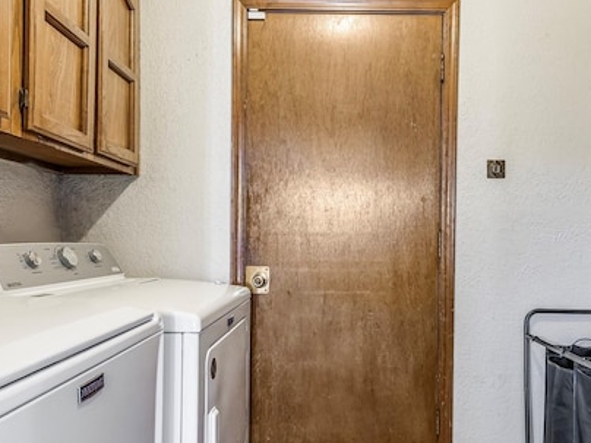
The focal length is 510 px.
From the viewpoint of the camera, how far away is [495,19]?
80.1 inches

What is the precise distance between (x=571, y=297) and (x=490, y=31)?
3.69 feet

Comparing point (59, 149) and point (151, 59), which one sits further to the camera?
point (151, 59)

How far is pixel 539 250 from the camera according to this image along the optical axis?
6.58 ft

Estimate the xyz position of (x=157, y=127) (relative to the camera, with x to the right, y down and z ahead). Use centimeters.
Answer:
(-56, -38, 214)

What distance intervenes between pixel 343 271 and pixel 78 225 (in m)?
1.10

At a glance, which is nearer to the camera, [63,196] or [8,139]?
[8,139]

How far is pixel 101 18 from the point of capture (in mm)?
1751

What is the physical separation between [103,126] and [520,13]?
165 centimetres

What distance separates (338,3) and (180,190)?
985mm

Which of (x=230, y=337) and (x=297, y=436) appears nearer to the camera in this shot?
(x=230, y=337)

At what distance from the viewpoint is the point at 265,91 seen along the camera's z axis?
2.09m

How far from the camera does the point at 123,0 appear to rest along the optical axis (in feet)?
6.49

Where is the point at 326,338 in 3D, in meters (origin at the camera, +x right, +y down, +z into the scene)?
(0.13, 0.47, 2.04)

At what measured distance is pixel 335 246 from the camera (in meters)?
2.05

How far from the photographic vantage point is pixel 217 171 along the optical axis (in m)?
2.11

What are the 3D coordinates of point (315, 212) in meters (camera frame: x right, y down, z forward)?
(0.08, -0.03, 2.06)

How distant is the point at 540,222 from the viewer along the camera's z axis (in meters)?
2.01

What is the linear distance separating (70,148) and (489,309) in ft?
5.34

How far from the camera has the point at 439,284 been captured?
202cm

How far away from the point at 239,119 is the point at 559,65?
1308mm
